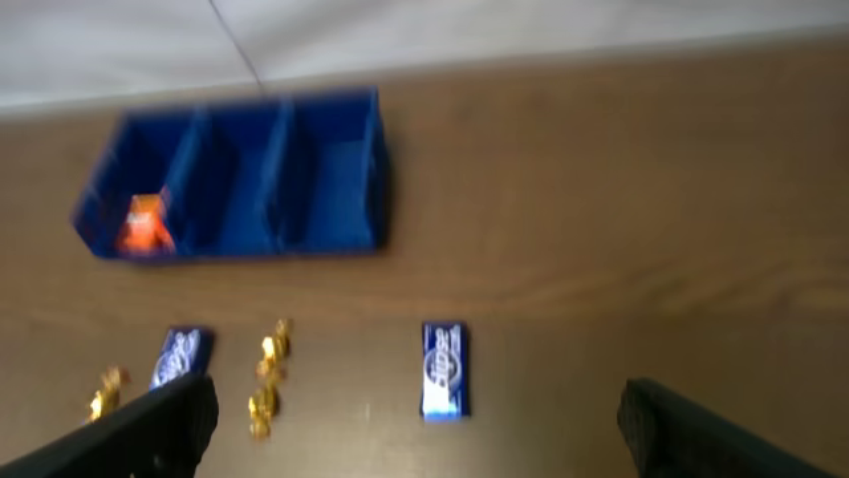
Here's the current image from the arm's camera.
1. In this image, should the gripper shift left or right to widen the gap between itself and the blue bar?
right
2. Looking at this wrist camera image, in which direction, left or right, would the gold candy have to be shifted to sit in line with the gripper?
right
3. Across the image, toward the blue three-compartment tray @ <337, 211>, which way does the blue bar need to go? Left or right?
right
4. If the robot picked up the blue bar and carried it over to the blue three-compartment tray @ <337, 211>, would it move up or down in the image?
up
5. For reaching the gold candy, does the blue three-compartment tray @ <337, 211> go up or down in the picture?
down
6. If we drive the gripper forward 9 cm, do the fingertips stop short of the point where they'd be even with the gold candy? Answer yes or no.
yes
